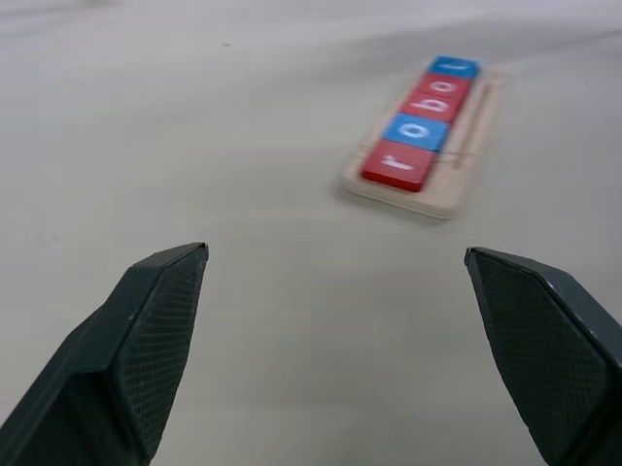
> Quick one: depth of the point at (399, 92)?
Around 29.5 cm
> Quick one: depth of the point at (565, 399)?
Around 6.5 cm
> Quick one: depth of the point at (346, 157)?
Around 24.2 cm
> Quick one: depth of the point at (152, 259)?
Around 8.1 cm
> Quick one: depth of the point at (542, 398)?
Around 7.1 cm
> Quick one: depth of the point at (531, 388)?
Around 7.4 cm
